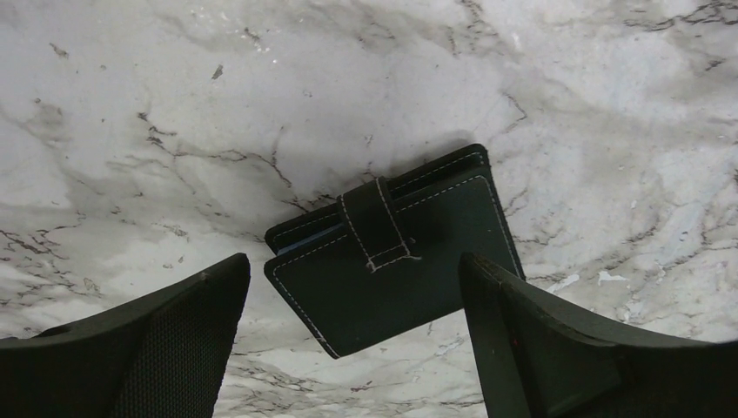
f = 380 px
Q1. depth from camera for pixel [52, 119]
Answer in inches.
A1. Around 5.8 inches.

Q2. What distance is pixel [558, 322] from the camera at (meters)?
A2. Around 0.080 meters.

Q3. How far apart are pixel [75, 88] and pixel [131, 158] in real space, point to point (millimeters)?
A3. Around 31 millimeters.

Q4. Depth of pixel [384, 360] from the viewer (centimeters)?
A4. Around 22.0 centimeters.

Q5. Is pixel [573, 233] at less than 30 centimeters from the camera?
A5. Yep.

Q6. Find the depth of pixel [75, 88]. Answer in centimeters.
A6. Around 14.2 centimeters.

